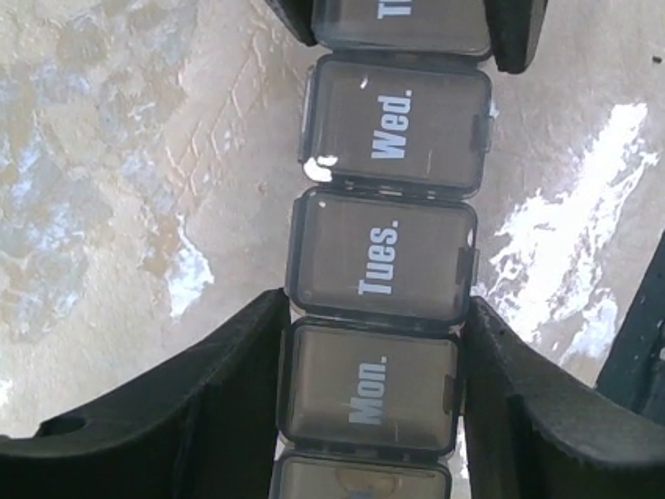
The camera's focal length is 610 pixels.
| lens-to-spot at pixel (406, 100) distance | 12.7 centimetres |
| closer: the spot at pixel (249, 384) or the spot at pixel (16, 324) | the spot at pixel (249, 384) |
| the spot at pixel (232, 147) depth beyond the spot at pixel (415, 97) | 8.8 centimetres |
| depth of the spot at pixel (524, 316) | 20.1 centimetres |
